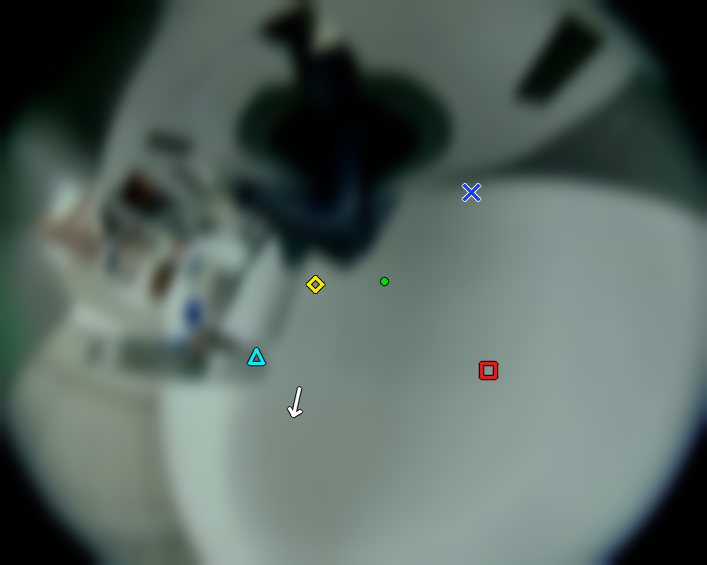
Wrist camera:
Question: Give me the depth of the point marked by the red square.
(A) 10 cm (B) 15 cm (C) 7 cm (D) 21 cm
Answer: (C)

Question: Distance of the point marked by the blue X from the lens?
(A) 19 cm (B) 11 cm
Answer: (B)

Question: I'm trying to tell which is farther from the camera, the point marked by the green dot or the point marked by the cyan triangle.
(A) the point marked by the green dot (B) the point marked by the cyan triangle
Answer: (A)

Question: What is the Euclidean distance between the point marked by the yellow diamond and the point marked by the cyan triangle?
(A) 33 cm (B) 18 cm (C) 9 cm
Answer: (C)

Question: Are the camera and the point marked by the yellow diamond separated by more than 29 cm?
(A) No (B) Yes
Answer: (A)

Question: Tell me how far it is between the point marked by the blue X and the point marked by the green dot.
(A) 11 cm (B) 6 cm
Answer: (A)

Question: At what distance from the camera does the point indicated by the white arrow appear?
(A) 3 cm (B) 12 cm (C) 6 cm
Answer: (B)

